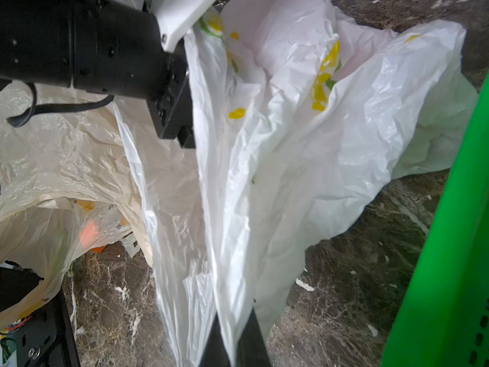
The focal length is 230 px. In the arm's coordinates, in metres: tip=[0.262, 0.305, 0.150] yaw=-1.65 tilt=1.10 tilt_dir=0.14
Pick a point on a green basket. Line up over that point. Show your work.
Green basket: at (478, 322)
Spot straight below the gripper: (243, 310)
Error right in the picture ≈ 0.121 m
Error up in the picture ≈ 0.002 m
Picture right, in the arm's axes = (cos(yaw), sin(yaw)) = (cos(-1.65), sin(-1.65)) = (-0.079, -0.997)
Picture up, in the arm's axes = (-sin(yaw), cos(yaw)) = (0.997, -0.079)
Move = error right * picture right + error up * picture up = 0.121 * (-0.079, -0.997) + 0.002 * (0.997, -0.079) = (-0.008, -0.121) m
New position = tip + move = (0.262, 0.305) + (-0.008, -0.121) = (0.254, 0.184) m
Distance to move = sqrt((-0.008)^2 + (-0.121)^2) = 0.121 m
Lined up already (within 0.02 m)? 0.121 >= 0.02, so no
